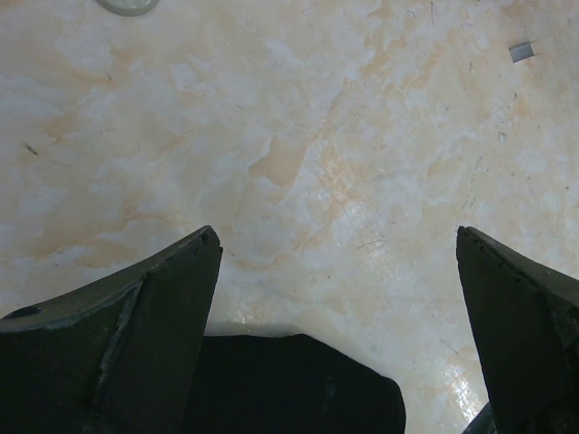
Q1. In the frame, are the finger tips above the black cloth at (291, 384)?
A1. Yes.

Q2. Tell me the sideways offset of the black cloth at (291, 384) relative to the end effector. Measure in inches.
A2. It comes to 1.1 inches to the left.

